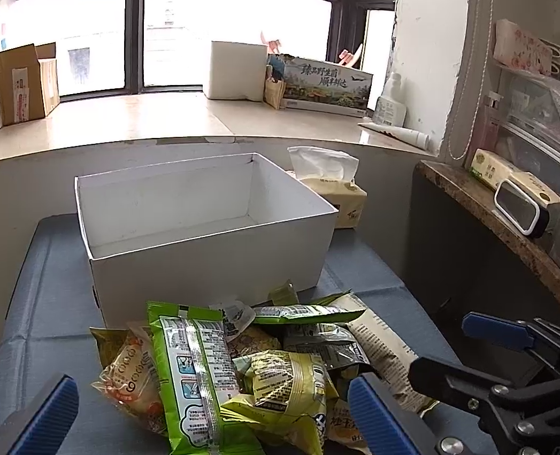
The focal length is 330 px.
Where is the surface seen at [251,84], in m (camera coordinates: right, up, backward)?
(-0.067, 0.417, -0.892)

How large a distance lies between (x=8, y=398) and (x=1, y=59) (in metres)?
0.780

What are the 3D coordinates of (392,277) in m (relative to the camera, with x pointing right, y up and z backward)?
(0.185, -0.075, -0.509)

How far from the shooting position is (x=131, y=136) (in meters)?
0.523

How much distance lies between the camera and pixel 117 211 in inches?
17.26

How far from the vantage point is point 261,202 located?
21.34 inches

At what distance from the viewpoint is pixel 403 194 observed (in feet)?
2.668

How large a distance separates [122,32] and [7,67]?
0.401 metres

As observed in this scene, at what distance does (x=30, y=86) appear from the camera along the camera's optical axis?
593mm

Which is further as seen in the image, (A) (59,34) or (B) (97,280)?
(A) (59,34)

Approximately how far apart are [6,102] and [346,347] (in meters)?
0.914

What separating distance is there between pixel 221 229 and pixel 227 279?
198mm

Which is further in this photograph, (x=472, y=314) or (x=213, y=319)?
(x=213, y=319)

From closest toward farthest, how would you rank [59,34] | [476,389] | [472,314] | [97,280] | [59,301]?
1. [476,389]
2. [472,314]
3. [97,280]
4. [59,301]
5. [59,34]

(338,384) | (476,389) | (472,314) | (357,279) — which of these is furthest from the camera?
(357,279)

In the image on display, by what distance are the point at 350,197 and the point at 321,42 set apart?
2.778 feet

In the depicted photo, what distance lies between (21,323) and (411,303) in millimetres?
540

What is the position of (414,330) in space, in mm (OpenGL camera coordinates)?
(191, -133, -414)

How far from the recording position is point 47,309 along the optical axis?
0.323 meters

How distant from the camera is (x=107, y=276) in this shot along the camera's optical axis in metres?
0.260

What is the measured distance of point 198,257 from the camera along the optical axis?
31.1 centimetres

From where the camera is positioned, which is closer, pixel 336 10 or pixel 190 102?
pixel 190 102

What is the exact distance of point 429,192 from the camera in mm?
848
